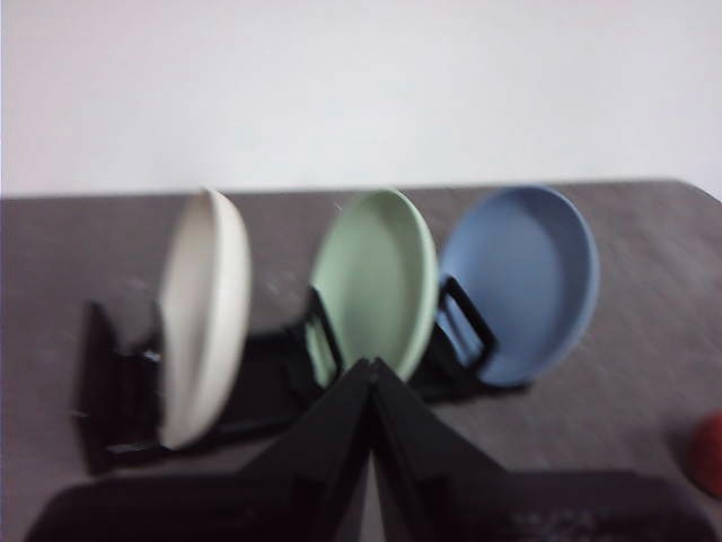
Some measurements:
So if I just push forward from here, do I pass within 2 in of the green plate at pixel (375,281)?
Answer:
no
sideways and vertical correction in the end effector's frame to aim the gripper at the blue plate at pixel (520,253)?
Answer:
right: 6.0 in and down: 3.7 in
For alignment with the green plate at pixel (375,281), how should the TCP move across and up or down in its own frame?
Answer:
right: 0.2 in and down: 4.1 in
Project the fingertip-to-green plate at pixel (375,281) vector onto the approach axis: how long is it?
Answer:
~13.2 in
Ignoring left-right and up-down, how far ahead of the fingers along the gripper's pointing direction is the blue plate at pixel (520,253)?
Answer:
~15.2 in
